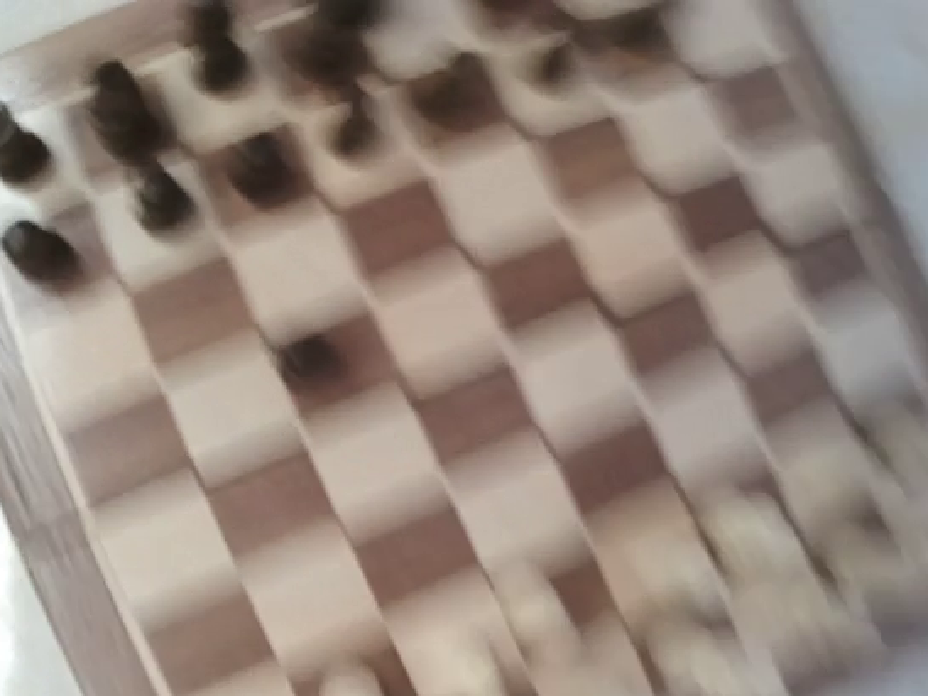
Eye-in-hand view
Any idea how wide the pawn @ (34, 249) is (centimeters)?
1.4 centimeters

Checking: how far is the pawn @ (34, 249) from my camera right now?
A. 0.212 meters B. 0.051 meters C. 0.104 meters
A.

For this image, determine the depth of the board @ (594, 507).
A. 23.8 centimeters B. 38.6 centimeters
A.

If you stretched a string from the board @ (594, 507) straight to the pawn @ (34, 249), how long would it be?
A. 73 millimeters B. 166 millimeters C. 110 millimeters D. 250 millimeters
B.

